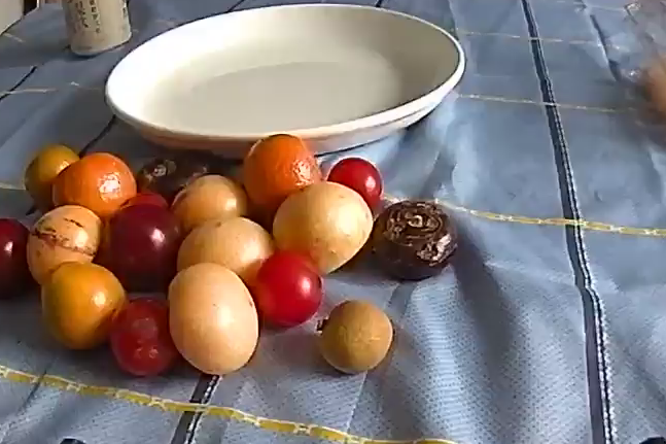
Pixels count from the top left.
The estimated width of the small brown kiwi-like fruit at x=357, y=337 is 0.027 m.
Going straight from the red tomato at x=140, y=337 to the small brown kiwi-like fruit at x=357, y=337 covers 0.087 m.
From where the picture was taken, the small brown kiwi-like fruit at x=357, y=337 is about 0.248 m away.
